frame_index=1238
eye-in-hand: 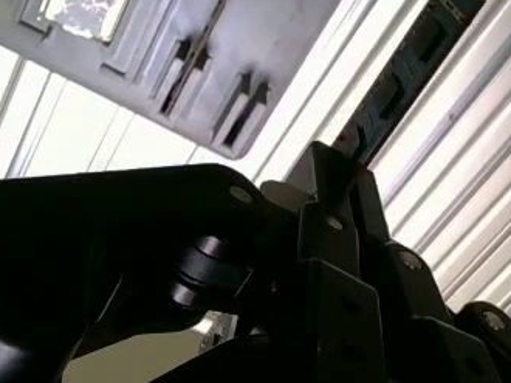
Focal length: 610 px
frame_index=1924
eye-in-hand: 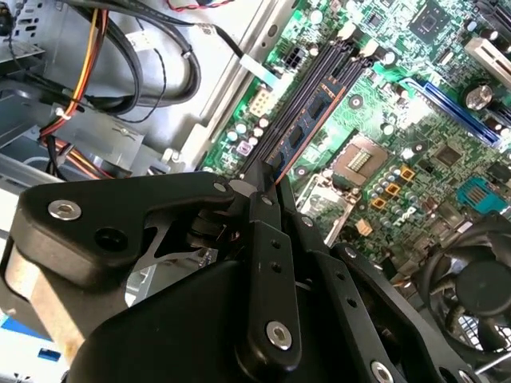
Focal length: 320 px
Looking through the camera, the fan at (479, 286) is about 0.24 metres away.
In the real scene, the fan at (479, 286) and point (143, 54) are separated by 0.31 metres, point to point.
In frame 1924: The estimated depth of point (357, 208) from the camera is 0.31 metres.
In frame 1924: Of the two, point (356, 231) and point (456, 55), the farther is point (356, 231).
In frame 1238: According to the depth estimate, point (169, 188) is 0.10 metres from the camera.
